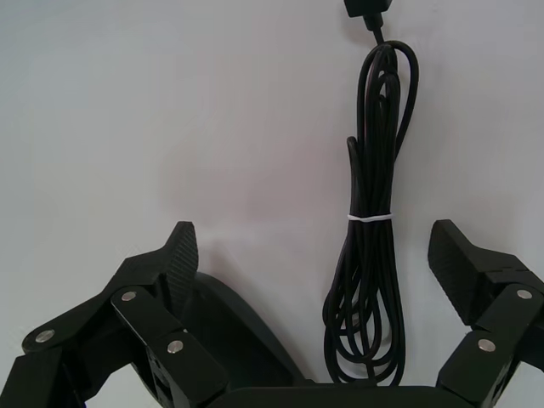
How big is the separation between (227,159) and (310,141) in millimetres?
43

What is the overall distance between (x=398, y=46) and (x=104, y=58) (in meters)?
0.149

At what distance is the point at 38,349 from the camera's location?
3.58 inches

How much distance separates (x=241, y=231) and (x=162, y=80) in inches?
3.41

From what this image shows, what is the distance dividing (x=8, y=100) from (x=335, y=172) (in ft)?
0.648

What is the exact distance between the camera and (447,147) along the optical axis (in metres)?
0.153

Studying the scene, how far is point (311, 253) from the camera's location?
0.178m

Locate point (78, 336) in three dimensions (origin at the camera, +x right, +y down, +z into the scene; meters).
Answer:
(-0.050, 0.034, 0.097)

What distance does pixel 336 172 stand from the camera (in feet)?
0.555

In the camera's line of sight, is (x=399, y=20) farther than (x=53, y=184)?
No

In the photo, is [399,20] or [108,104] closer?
[399,20]

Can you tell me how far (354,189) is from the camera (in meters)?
0.157

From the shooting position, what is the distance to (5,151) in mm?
229

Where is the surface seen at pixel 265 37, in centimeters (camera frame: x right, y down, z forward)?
(-0.3, -7.6, 17.1)

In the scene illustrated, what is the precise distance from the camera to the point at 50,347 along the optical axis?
0.092 m

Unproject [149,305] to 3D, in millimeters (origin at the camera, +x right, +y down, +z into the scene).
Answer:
(-34, 28, 102)

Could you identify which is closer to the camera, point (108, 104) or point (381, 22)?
point (381, 22)

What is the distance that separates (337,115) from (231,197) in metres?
0.065

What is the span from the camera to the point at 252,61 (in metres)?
0.174

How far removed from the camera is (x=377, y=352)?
0.572 ft

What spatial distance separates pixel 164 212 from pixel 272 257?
6.4 cm
